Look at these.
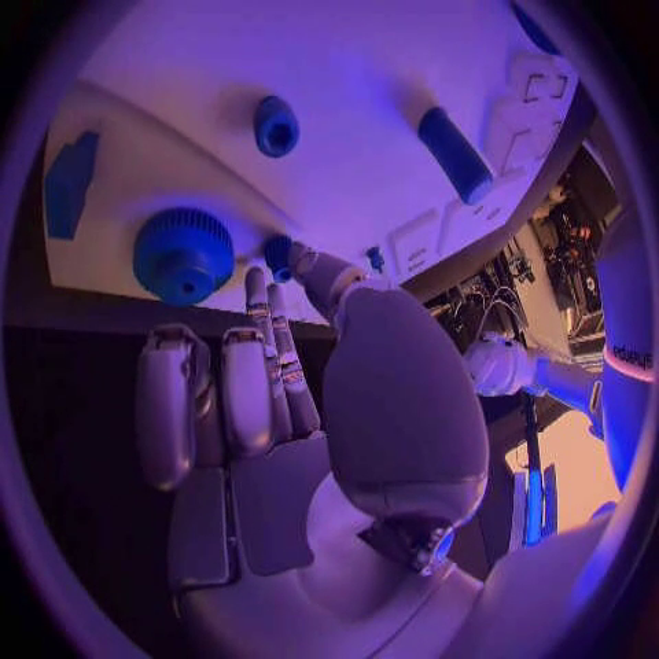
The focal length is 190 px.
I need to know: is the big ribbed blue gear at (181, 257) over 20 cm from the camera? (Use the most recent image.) No.
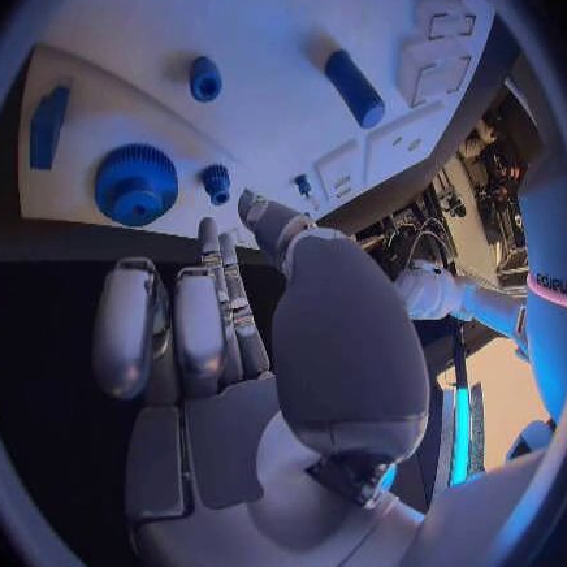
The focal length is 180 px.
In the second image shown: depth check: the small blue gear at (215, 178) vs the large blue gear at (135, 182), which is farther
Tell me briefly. the small blue gear
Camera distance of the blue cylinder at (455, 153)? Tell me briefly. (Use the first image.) About 5.2 cm.
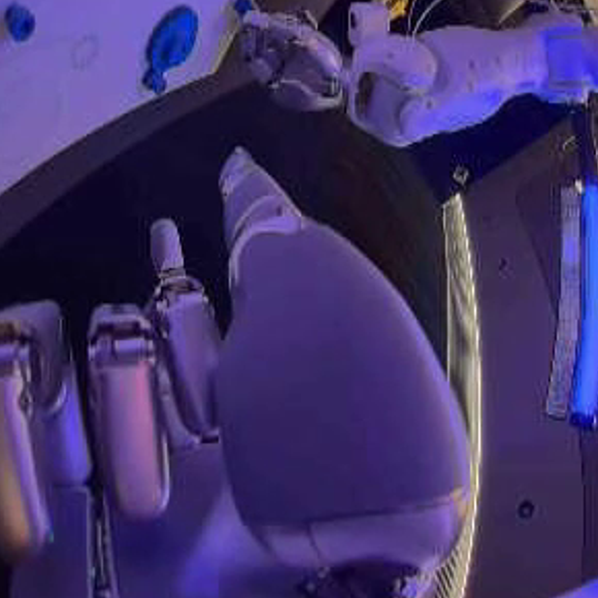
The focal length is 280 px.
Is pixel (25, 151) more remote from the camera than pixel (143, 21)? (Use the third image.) No.
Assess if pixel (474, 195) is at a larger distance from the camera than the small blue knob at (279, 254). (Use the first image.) No.
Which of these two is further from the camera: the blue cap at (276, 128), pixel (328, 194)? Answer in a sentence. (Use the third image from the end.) The farther one is pixel (328, 194).
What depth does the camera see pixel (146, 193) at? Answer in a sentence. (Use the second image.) It's 8.5 cm away.
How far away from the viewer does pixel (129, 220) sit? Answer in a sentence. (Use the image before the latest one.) I'd estimate 9.3 cm.
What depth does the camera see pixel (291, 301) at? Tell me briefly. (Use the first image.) Close to 20.6 cm.
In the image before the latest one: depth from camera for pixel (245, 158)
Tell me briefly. Approximately 13.0 cm.
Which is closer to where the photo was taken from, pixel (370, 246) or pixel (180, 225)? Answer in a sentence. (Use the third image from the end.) Pixel (180, 225) is in front.
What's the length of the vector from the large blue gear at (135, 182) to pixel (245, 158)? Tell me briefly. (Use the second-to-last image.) ~8.7 cm
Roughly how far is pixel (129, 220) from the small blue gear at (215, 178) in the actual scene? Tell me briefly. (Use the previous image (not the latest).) About 7.1 cm apart.
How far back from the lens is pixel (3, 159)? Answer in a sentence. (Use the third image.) The depth is 11.8 cm.
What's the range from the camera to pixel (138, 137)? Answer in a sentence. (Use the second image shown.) It's roughly 6.8 cm from the lens.
